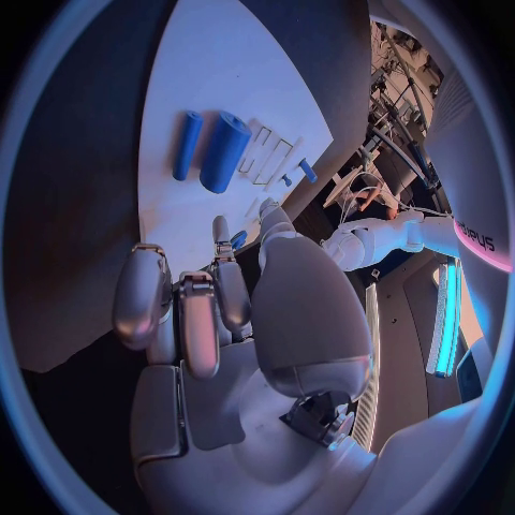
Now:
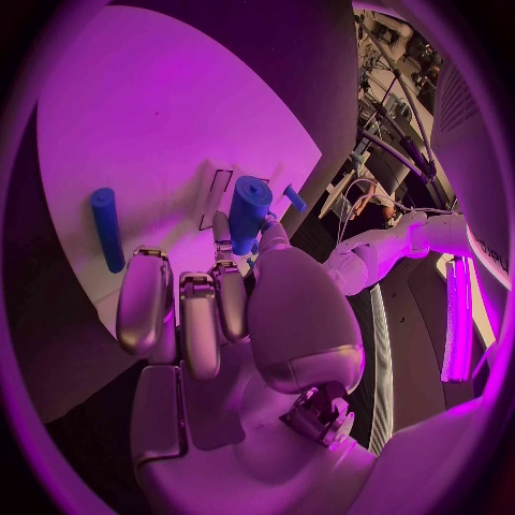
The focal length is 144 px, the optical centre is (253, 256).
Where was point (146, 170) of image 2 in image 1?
[220, 110]
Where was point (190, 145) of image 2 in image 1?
[249, 104]
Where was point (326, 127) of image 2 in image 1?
[339, 116]
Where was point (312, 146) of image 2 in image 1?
[326, 131]
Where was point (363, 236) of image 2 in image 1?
[363, 222]
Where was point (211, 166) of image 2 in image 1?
[258, 123]
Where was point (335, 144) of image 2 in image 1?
[345, 133]
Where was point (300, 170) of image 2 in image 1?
[314, 148]
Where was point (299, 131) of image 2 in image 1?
[318, 115]
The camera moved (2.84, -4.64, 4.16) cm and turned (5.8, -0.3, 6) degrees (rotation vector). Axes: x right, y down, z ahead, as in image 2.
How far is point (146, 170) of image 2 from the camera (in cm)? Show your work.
Same point in image 1: (220, 110)
Lens distortion: too large to triangulate
Estimated depth ≈ 7.0 cm
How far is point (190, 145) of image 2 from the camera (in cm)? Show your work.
Same point in image 1: (249, 104)
Lens distortion: too large to triangulate
Estimated depth ≈ 8.3 cm
